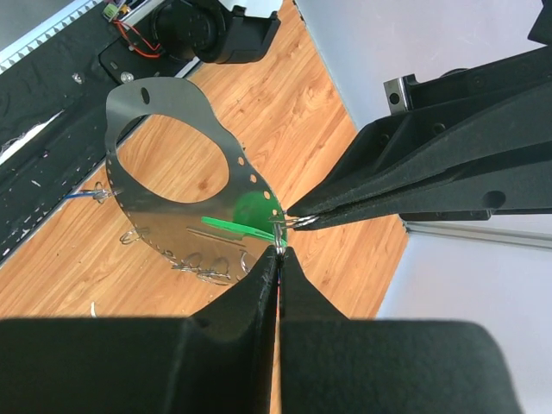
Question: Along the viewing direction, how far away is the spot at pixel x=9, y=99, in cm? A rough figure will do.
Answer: About 36 centimeters from the camera.

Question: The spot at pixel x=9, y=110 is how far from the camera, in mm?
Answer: I'd say 360 millimeters.

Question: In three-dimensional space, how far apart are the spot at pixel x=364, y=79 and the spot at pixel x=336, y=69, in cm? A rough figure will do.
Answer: 6 centimeters or so.

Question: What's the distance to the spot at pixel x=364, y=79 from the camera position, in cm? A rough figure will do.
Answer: Maybe 75 centimeters.

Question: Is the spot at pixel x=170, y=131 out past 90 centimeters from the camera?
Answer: No

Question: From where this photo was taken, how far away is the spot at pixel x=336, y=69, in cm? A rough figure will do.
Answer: Roughly 76 centimeters from the viewpoint.

